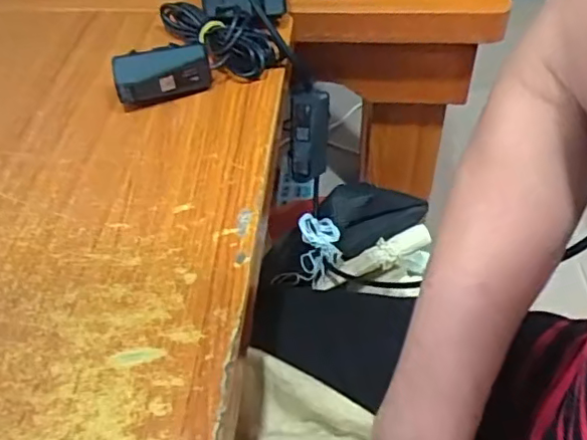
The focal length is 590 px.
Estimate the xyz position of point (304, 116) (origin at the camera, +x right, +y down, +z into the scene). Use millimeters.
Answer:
(9, -91, 515)

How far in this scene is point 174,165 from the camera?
40.1cm

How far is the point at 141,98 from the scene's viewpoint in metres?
0.435

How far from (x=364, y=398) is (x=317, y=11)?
34.0 centimetres

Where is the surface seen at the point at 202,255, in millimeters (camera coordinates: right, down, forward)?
(-53, 21, 346)

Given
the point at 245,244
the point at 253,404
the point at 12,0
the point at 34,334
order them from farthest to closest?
1. the point at 12,0
2. the point at 253,404
3. the point at 245,244
4. the point at 34,334

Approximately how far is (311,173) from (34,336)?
0.281m

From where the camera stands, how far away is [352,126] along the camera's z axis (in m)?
1.332

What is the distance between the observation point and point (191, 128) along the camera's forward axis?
425 mm

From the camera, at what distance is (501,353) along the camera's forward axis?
30.8 cm

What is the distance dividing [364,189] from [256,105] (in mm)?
232

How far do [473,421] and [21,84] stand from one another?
1.354 feet

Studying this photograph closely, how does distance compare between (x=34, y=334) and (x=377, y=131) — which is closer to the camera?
(x=34, y=334)

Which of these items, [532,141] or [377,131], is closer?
[532,141]

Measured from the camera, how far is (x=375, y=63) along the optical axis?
0.581 metres

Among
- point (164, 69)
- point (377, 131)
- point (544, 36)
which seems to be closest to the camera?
point (544, 36)

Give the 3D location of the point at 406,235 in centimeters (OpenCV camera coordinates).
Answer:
(12.4, 1.7, 65.1)

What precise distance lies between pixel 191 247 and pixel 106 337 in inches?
2.79

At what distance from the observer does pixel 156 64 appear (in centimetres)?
42.8

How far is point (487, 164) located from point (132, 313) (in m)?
0.209

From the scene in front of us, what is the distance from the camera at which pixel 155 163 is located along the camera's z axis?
403mm

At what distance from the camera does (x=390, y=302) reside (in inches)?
19.00
